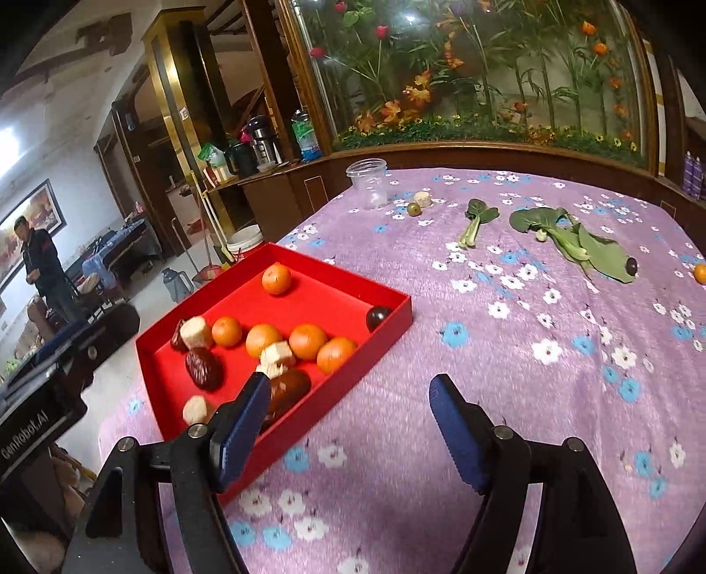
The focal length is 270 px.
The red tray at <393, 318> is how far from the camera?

About 21.6cm.

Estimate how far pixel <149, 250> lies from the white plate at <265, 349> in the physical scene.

I can't spot any white plate.

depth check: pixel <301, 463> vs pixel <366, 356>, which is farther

Pixel <366, 356>, by depth.

